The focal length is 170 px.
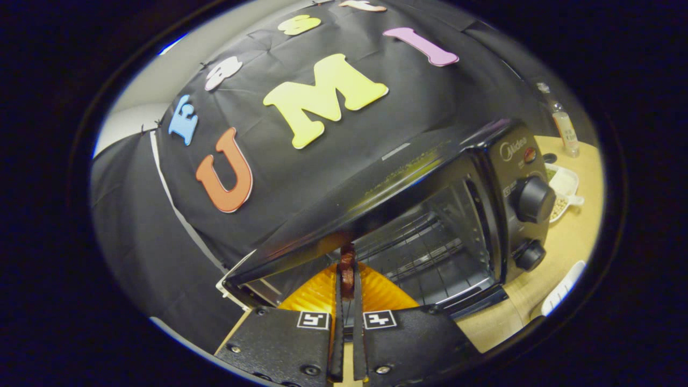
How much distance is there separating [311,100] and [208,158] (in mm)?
503

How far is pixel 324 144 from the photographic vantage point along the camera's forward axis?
0.48m

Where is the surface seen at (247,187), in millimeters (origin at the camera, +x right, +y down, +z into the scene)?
(-357, -34, 536)

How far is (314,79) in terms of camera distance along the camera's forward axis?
44.0 centimetres

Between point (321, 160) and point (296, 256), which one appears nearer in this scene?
point (296, 256)

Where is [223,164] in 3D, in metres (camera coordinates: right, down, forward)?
(-0.484, -0.139, 0.527)

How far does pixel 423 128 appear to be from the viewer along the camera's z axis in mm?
428

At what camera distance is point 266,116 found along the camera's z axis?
0.48 m

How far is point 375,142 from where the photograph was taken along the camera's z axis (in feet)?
1.51

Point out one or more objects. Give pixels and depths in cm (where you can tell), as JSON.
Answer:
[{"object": "desk", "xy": [564, 258]}, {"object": "orange plate", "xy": [376, 293], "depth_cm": 9.1}, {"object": "top lip", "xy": [344, 220]}, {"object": "knobs", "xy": [535, 200]}, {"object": "food", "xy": [347, 264]}, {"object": "oven", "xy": [430, 215], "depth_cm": 32.7}]

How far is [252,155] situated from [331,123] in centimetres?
29.7

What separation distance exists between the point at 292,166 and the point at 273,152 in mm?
90

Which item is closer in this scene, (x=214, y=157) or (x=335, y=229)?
(x=335, y=229)

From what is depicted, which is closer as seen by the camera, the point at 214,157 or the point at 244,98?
the point at 244,98

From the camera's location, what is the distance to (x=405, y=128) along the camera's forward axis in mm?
437

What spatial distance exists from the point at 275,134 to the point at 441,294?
2.012 ft

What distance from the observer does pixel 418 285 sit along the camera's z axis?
0.21 m

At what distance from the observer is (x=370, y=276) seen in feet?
0.38
